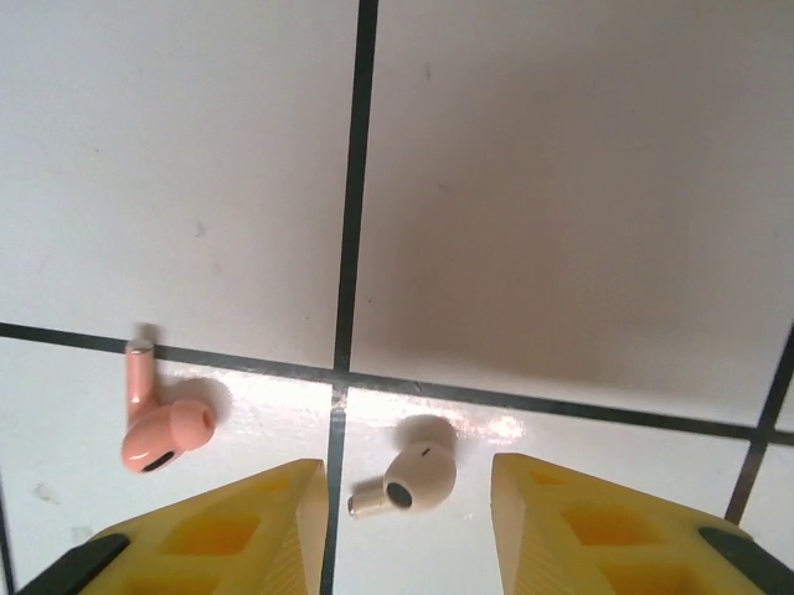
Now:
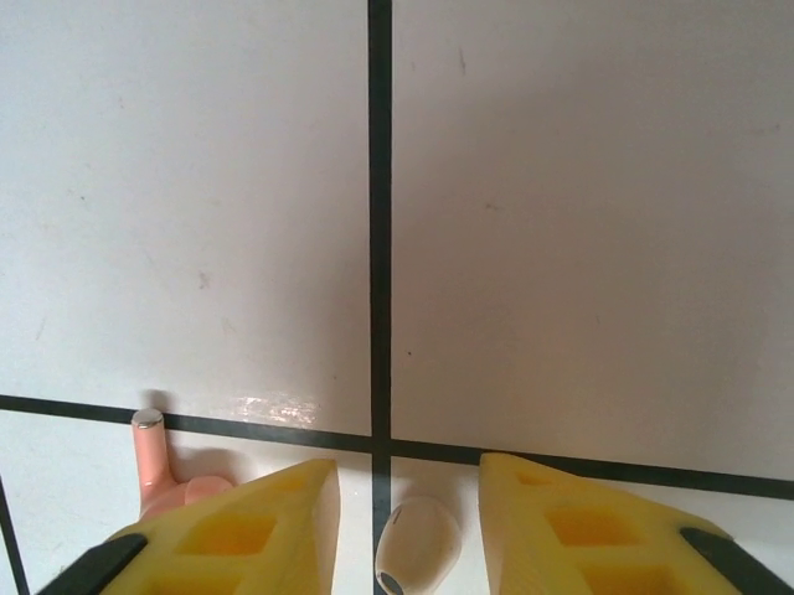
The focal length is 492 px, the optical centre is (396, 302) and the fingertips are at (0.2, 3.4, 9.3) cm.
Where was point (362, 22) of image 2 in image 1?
[353, 20]
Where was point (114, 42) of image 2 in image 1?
[139, 22]
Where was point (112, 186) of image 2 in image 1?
[125, 142]
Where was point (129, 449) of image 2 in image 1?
[119, 374]
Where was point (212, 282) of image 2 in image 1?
[208, 231]
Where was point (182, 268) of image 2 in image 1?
[183, 218]
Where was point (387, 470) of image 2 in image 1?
[344, 398]
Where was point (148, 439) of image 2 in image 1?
[138, 364]
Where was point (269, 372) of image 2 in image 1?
[250, 311]
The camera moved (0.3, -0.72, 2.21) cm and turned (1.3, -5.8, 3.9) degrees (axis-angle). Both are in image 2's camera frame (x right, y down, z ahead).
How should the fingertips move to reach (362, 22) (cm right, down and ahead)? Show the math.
Match in image 1: (353, 20)
Lens distortion: small
With the camera's turn undone = (353, 20) rotated by (-1.3, 5.8, -3.9) degrees = (385, 38)
Parallax in x = 385 - 362 = 23 px
Pixels from centre = 385 - 396 = -11 px
Depth = (focal length * move right - pixels from centre * move ahead) / parallax = (492 * 0.3 - (-11) * 2.21) / 23 = (147.6 - (-24.31)) / 23 = 171.91 / 23 = 7.5 cm
Right of the camera = (x - centre x) * depth / focal length = (362 - 396) * 7.5 / 492 = -0.5 cm
Down from the camera = (y - centre y) * depth / focal length = (22 - 302) * 7.5 / 492 = -4.3 cm
From the fingertips = (right, down, depth) - fingertips = (-0.5, -4.3, 7.5) - (0.2, 3.4, 9.3) = (-0.7, -7.7, -1.8) cm
Between the fingers? no
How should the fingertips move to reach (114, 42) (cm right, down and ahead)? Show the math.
Match in image 1: (139, 22)
Lens distortion: small
With the camera's turn undone = (139, 22) rotated by (-1.3, 5.8, -3.9) degrees = (185, 65)
Parallax in x = 185 - 114 = 71 px
Pixels from centre = 185 - 396 = -211 px
Depth = (focal length * move right - pixels from centre * move ahead) / parallax = (492 * 0.3 - (-211) * 2.21) / 71 = (147.6 - (-466.31)) / 71 = 613.91 / 71 = 8.6 cm
Right of the camera = (x - centre x) * depth / focal length = (114 - 396) * 8.6 / 492 = -4.9 cm
Down from the camera = (y - centre y) * depth / focal length = (42 - 302) * 8.6 / 492 = -4.5 cm
From the fingertips = (right, down, depth) - fingertips = (-4.9, -4.5, 8.6) - (0.2, 3.4, 9.3) = (-5.1, -7.9, -0.7) cm
Between the fingers? no
